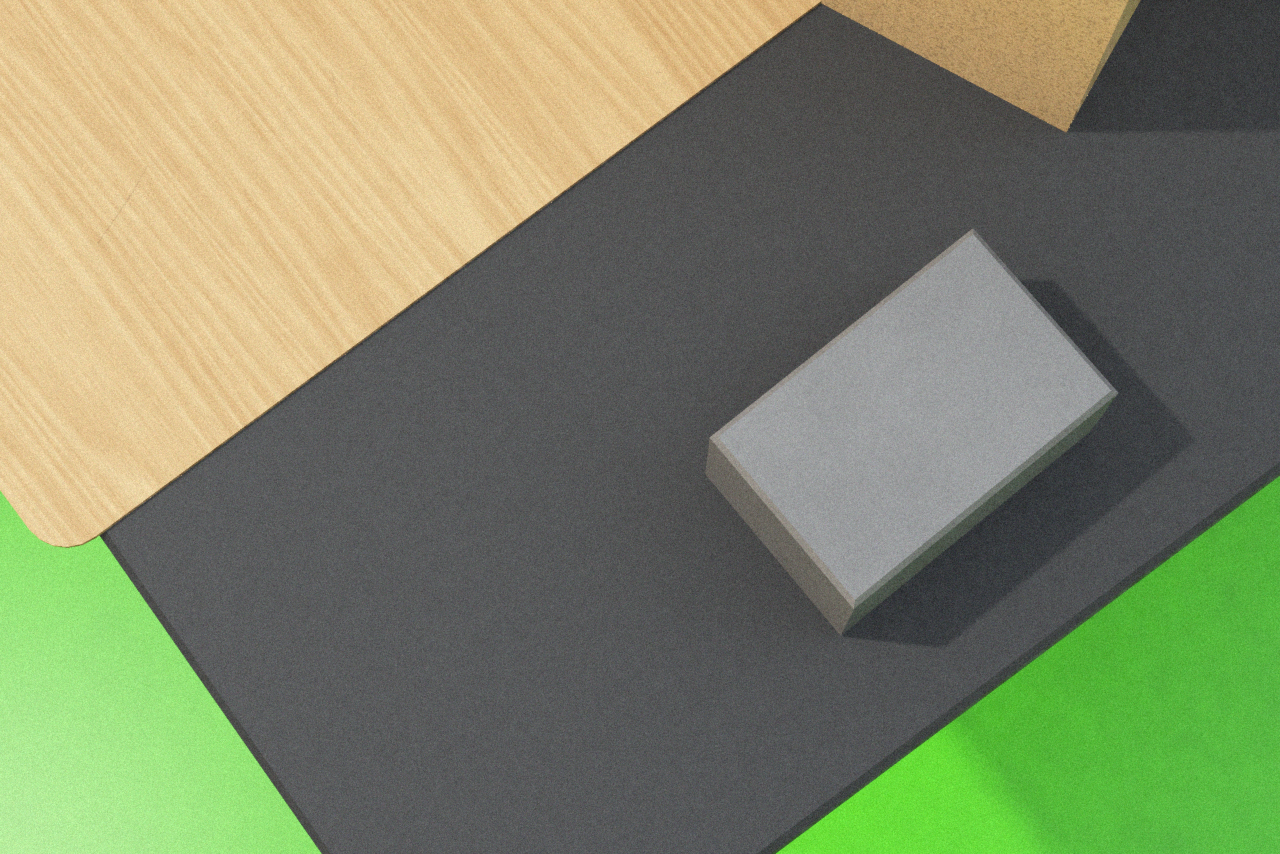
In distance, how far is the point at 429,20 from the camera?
64.3cm

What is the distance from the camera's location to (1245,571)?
4.549 feet

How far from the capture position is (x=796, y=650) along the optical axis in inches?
23.92

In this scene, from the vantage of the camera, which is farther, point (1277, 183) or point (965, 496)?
point (1277, 183)

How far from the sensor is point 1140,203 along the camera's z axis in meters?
0.634

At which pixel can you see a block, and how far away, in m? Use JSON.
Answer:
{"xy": [907, 430], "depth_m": 0.578}

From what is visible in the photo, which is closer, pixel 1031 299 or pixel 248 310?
pixel 1031 299

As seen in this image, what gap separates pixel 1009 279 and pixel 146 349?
20.8cm

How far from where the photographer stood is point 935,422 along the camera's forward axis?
22.77 inches

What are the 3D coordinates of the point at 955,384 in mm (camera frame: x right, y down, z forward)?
(71, -10, 580)

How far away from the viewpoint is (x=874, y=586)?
570mm

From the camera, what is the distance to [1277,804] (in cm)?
135.7

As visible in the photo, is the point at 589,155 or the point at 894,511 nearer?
the point at 894,511

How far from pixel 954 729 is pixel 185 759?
1.342 ft

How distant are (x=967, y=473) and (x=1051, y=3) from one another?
108mm

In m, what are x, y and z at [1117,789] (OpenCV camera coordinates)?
(0.253, 0.192, 1.359)

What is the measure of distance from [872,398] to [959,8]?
0.099m

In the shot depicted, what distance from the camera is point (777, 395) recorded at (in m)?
0.580
